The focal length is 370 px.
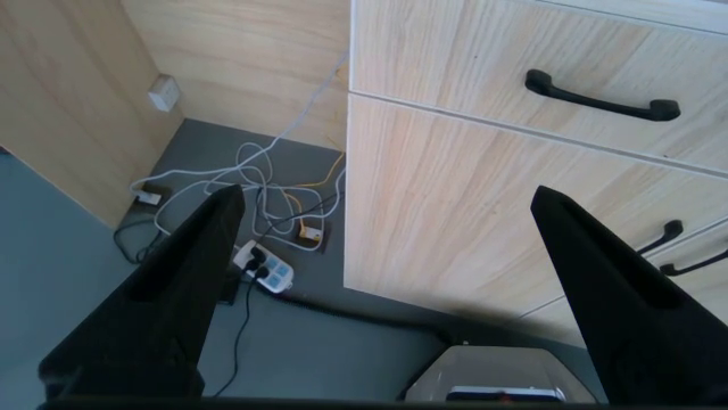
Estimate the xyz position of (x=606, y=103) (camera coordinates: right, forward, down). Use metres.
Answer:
(0.197, 0.307, -0.087)

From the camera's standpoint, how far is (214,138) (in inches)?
45.16

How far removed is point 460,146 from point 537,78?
116 millimetres

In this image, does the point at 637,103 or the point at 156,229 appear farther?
the point at 156,229

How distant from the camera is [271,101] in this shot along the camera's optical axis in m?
1.04

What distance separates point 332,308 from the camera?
0.97 m

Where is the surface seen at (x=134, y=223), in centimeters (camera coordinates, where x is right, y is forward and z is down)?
(-61.6, 102.1, 3.7)

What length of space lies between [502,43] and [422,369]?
819 mm

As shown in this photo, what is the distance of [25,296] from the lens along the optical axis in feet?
3.03

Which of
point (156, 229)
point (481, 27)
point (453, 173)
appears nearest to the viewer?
point (481, 27)

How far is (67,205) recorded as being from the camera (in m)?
1.04

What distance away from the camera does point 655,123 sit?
333mm

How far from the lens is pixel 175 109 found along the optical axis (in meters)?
1.12

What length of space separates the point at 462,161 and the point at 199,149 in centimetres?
92.3

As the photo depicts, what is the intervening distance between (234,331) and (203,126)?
0.62 metres

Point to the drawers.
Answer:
(478, 181)

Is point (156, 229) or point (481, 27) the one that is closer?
point (481, 27)

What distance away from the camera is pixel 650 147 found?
35.7 centimetres
